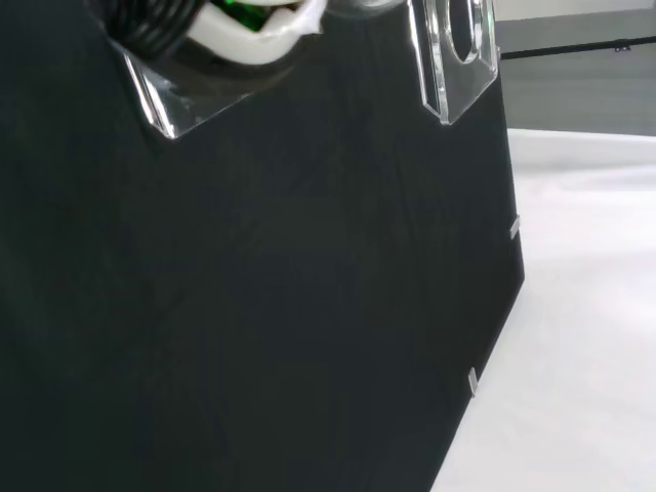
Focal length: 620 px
Input: What depth does the camera see the point at [154, 134] at?
Output: ~38.1cm
Input: Camera distance of the point at [13, 232]?
Output: ~31.4cm
Input: Can you tell how far the point at [339, 331] is from the camera?
Output: ~58.2cm
Input: Along the viewing direction, how far away is the point at [613, 261]?
Output: ~101.1cm
Input: How much distance separates the camera from the point at [328, 338]?
Output: ~56.6cm
